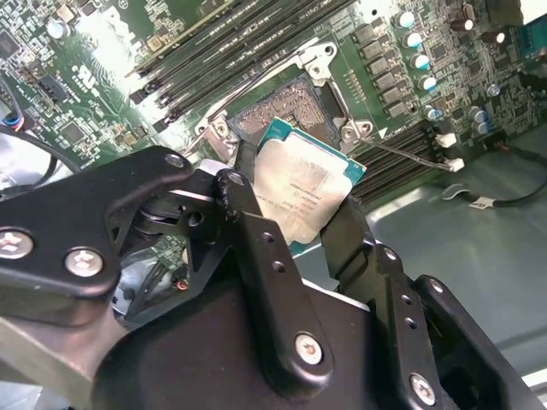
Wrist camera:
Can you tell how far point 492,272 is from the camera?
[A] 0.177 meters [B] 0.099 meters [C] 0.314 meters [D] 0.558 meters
A
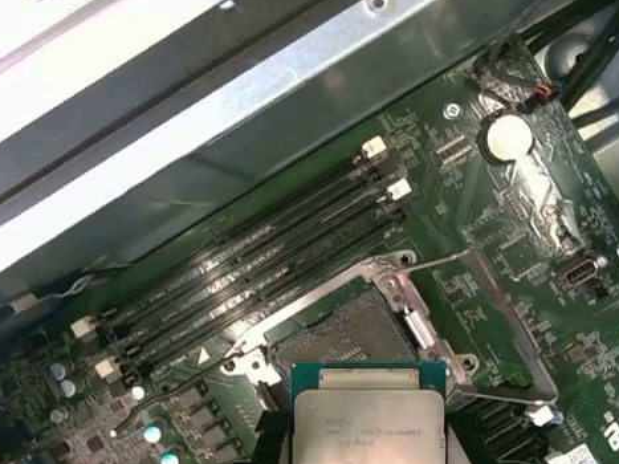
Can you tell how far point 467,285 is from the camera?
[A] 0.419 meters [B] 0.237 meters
B
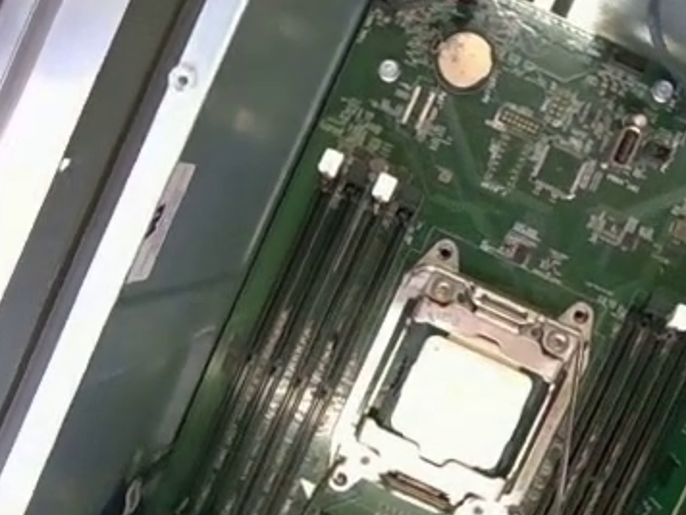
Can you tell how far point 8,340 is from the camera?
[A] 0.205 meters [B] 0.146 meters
B
